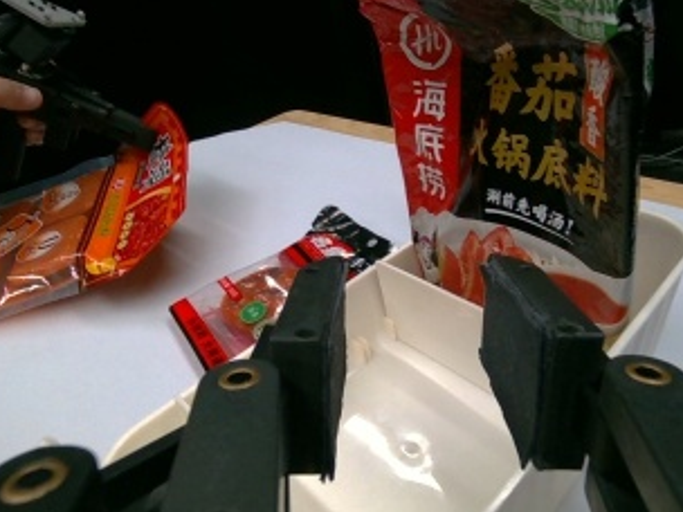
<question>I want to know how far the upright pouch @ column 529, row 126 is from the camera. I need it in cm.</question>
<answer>17.7 centimeters or so.</answer>
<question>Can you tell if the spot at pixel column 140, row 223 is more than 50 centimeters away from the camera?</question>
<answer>no</answer>
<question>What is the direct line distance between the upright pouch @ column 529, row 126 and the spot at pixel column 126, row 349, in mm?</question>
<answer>Approximately 290 millimeters.</answer>
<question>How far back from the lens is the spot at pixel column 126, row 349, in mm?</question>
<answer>It's roughly 338 millimeters from the lens.</answer>
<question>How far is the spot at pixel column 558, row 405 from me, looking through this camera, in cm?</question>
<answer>Close to 7.2 centimeters.</answer>
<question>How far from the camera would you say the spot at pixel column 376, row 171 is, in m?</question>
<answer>I'd estimate 0.500 meters.</answer>
